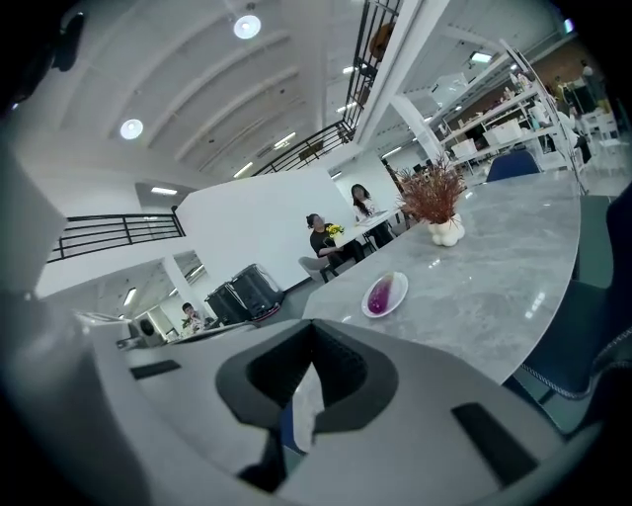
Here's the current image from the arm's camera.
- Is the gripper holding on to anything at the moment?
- No, the gripper doesn't appear to be holding any of the objects on the table.
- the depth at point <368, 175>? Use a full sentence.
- The distance from the camera to point <368, 175> is 5.20 meters.
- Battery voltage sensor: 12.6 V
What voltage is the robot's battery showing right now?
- 12.6 V
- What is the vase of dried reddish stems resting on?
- It is standing on the grey marbled table.
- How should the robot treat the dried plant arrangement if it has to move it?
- Lift it gently by the vase, not the stems.
